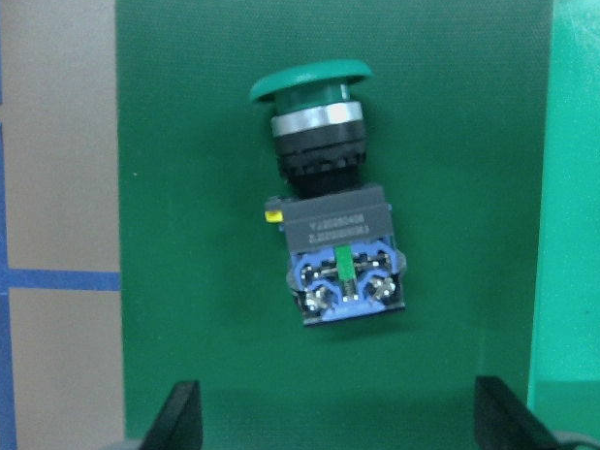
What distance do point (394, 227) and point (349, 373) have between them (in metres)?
0.057

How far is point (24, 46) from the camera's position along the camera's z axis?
22.3 centimetres

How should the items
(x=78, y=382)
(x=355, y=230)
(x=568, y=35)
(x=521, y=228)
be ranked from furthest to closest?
(x=78, y=382)
(x=568, y=35)
(x=521, y=228)
(x=355, y=230)

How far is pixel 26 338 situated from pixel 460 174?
229 mm

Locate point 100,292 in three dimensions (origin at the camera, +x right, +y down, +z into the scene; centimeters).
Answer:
(-10.4, 3.5, 23.4)

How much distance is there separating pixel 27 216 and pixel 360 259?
182 millimetres

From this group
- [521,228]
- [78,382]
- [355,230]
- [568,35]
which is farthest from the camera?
[78,382]

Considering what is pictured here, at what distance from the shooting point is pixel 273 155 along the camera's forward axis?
0.160m

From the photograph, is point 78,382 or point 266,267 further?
point 78,382

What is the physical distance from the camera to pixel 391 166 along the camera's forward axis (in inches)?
6.32

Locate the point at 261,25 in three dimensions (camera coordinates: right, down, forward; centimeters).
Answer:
(-1.3, -6.9, 15.6)

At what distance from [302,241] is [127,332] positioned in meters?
0.076

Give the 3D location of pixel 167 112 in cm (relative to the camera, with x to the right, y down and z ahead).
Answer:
(-4.6, -3.9, 15.8)

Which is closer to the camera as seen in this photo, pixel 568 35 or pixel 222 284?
pixel 222 284

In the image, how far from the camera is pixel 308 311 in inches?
5.75

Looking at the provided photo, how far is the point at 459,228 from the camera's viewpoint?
16.3 cm

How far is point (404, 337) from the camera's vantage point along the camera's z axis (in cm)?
16.6

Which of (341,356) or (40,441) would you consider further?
(40,441)

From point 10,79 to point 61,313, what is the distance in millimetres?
121

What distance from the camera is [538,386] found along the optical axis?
0.238 m

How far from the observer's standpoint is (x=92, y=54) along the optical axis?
0.732 feet

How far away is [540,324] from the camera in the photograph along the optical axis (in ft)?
0.769

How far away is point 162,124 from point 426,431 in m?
0.149
